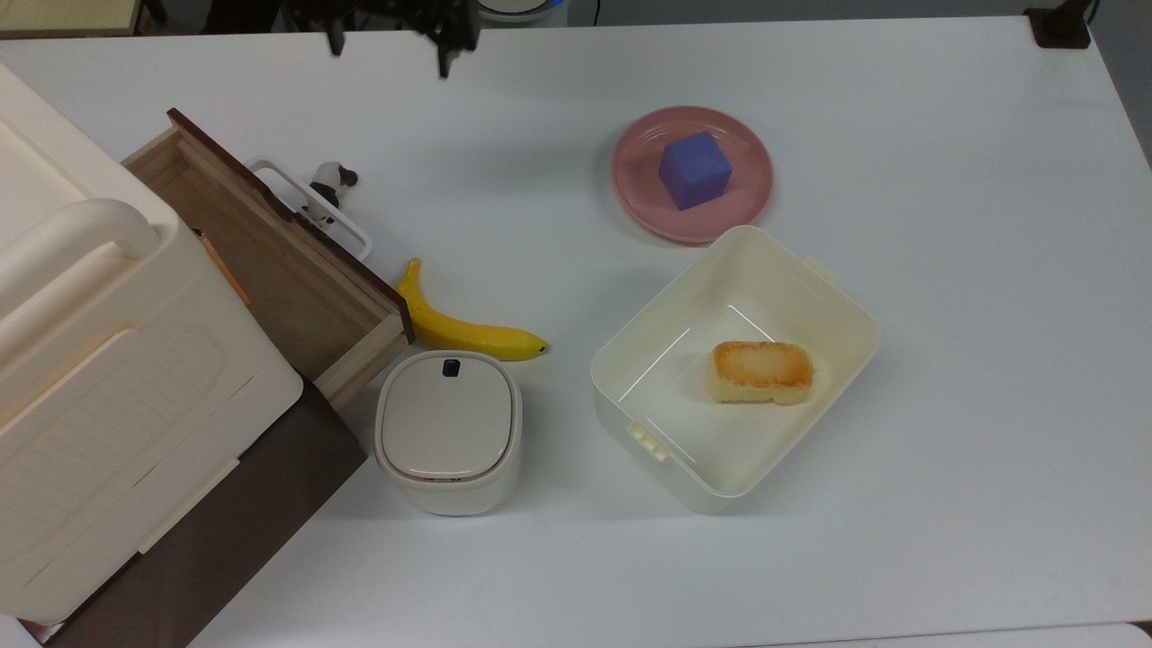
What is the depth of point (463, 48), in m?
0.643
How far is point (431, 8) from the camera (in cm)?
63.3
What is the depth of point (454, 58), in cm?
66.6
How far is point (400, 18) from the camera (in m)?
0.625
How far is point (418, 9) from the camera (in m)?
0.614
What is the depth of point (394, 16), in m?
0.624
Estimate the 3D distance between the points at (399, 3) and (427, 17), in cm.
3.5
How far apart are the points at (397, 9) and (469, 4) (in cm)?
5.4
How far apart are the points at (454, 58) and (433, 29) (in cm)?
4.0
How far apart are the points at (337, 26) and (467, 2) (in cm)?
13.2
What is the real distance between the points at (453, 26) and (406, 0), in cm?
5.1
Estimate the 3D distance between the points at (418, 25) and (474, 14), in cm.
4.5
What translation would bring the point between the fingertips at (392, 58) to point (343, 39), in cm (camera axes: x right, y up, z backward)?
-4.1, 1.4, 0.7
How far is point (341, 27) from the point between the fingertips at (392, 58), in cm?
4.7
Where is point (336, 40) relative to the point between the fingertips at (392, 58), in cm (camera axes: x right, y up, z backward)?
-4.2, 0.6, 2.4
